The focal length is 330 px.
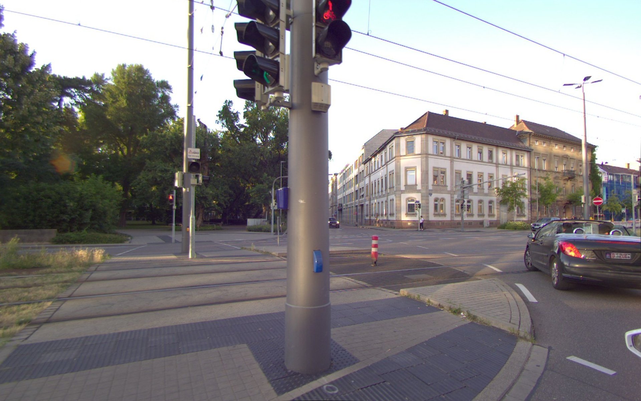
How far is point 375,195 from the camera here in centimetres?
5675

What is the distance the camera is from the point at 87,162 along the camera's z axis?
41560 mm

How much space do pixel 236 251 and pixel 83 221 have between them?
50.1 ft

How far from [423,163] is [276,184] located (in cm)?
4181

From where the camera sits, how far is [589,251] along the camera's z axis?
5811mm

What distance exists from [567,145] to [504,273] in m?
67.7

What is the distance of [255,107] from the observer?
3230mm

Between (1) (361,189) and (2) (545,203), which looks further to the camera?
(1) (361,189)

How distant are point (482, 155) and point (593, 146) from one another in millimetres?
32954

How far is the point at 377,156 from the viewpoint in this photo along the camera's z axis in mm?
55184

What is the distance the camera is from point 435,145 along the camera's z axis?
43.7m

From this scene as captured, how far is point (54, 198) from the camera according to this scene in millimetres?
20127

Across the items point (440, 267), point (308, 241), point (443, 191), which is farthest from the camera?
point (443, 191)

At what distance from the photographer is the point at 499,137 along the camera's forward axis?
170 ft

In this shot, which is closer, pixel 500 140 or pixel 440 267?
pixel 440 267

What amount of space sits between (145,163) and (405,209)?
31857 mm

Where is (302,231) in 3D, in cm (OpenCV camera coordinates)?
(-19, 25, 295)

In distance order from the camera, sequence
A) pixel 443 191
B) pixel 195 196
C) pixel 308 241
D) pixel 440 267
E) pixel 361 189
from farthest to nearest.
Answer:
pixel 361 189 > pixel 443 191 > pixel 195 196 > pixel 440 267 > pixel 308 241

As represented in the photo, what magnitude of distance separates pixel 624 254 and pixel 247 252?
31.8 feet

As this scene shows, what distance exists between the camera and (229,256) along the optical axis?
10429 mm

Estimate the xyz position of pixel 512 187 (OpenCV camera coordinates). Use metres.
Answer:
(25.96, -2.00, 45.09)

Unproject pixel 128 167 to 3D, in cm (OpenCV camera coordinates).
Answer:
(-2531, -437, 4285)

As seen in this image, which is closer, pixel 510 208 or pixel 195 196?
pixel 195 196
